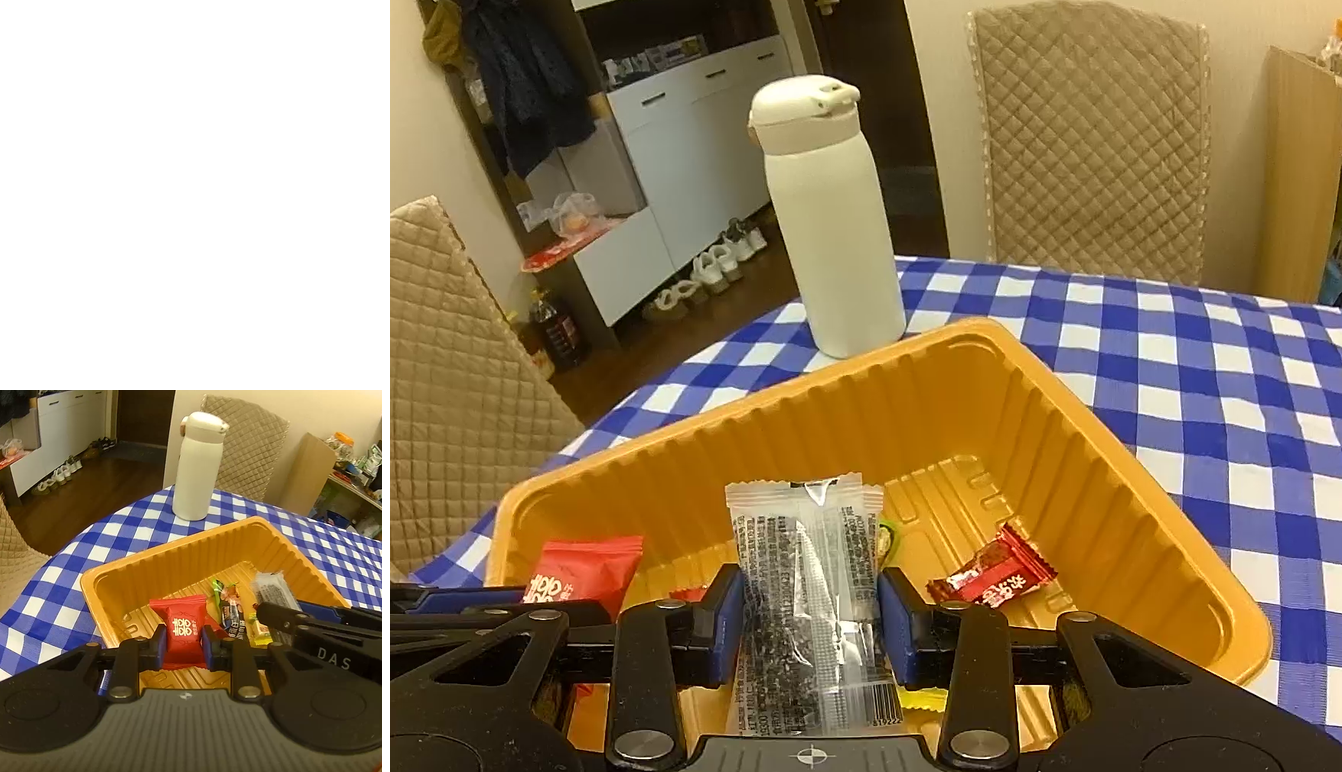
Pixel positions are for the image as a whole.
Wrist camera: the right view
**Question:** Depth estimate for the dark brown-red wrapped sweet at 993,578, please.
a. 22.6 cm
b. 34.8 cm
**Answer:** a

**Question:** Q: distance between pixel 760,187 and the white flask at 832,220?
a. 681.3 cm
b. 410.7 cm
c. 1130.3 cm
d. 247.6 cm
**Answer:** d

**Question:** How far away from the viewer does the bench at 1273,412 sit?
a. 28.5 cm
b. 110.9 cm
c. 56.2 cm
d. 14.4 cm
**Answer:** a

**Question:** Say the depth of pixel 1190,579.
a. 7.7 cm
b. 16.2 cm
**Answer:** b

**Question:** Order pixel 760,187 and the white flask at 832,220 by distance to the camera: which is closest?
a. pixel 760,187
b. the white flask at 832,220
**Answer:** b

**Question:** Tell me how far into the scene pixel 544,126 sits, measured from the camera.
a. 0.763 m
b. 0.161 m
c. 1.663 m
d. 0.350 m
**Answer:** c

